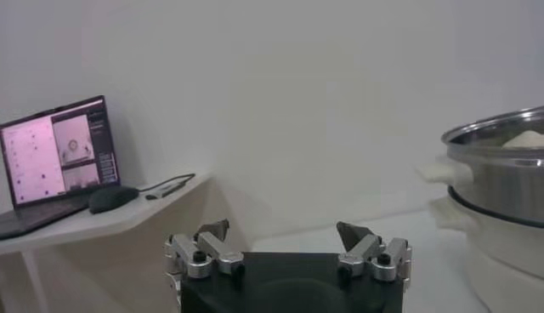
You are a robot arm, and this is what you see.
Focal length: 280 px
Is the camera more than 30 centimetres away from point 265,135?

Yes

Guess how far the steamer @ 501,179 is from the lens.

27.4 centimetres

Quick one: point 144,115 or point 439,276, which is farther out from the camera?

Point 144,115

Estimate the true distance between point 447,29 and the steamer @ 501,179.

48.2 centimetres

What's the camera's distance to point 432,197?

66.7 centimetres

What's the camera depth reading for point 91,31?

75.3 centimetres

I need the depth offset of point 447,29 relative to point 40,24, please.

-16.4 centimetres

